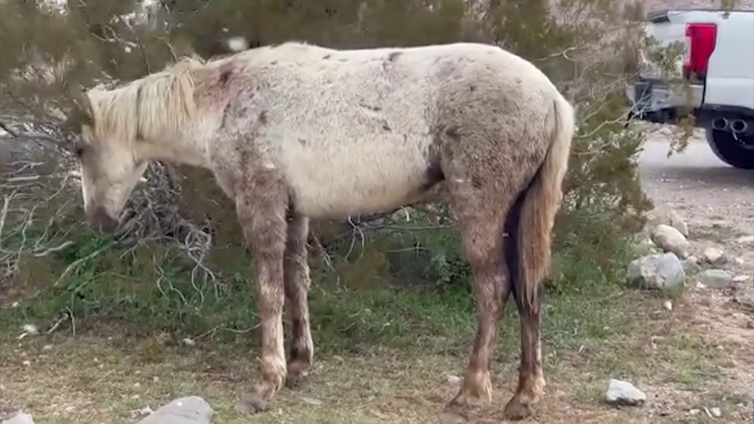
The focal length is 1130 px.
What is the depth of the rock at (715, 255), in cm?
800.8
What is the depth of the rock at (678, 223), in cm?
883.6
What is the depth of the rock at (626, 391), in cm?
529.3
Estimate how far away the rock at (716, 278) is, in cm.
742.6
